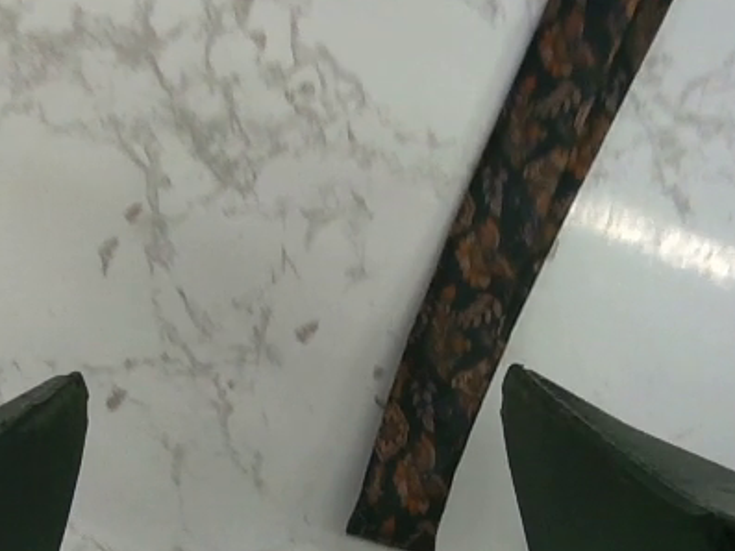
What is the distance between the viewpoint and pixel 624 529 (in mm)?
97

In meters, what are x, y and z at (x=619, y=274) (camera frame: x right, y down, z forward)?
(0.100, 0.000, 0.301)

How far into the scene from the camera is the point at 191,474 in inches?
11.49

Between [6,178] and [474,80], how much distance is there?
20.6cm

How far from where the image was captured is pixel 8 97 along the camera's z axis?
1.017 feet

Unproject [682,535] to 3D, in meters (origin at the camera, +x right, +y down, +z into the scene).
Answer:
(0.035, 0.029, 0.083)

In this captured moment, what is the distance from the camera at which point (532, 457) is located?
13.5 cm

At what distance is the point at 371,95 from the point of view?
309 millimetres

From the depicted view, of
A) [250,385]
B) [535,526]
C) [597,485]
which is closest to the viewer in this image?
[597,485]

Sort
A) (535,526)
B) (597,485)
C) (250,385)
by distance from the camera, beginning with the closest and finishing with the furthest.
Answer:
(597,485)
(535,526)
(250,385)

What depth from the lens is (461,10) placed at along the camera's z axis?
1.026 feet

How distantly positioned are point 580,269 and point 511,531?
108 mm

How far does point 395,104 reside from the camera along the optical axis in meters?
0.31

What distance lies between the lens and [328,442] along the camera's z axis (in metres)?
0.29

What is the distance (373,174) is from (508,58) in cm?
7.4

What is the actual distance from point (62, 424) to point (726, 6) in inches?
12.02

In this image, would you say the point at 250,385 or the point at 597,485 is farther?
the point at 250,385

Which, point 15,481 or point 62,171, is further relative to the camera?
point 62,171

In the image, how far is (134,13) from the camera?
1.030 feet

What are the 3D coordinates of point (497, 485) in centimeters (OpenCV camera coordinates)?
(5.1, 8.4, 29.1)

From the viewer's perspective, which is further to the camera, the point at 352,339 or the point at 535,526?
the point at 352,339

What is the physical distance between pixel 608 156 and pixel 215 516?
21.7cm

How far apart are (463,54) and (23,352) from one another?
0.23 metres
